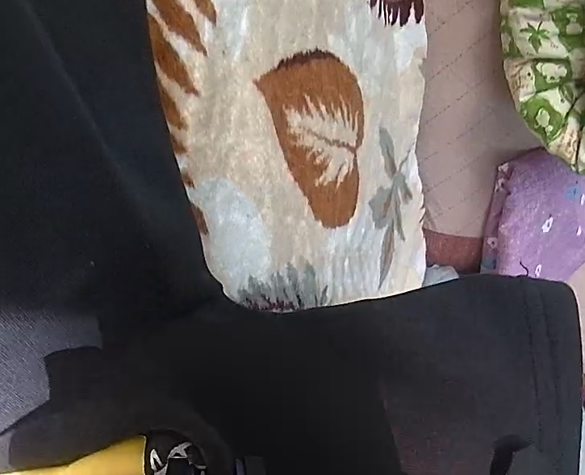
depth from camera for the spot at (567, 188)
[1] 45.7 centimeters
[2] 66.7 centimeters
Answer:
[2] 66.7 centimeters
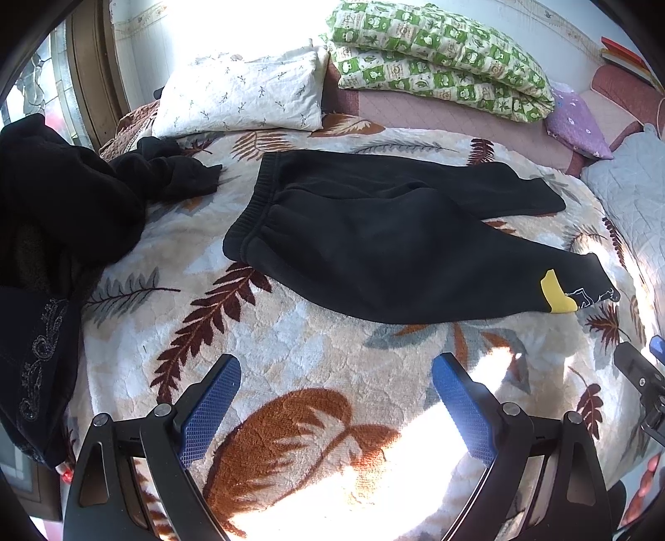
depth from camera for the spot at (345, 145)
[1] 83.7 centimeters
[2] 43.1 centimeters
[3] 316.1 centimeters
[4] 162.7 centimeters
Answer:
[2] 43.1 centimeters
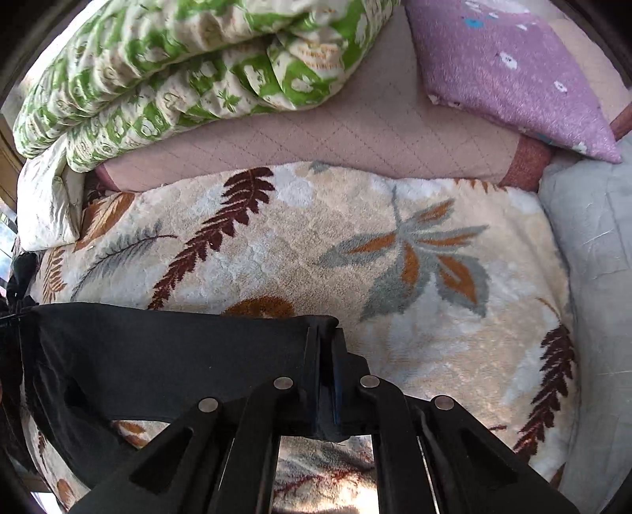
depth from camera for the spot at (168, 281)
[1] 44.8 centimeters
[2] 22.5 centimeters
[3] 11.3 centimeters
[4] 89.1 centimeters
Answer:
[2] 22.5 centimeters
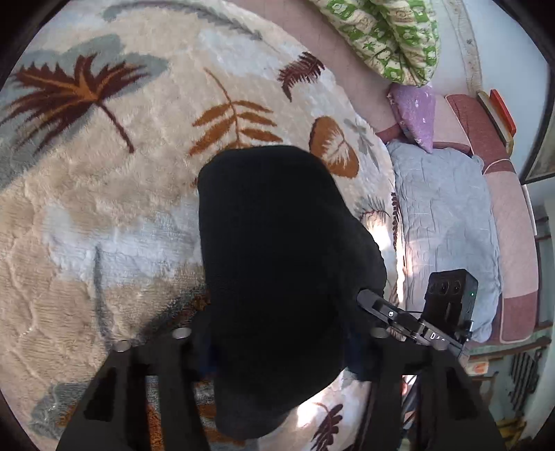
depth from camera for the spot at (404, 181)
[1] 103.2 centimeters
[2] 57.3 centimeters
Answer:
[2] 57.3 centimeters
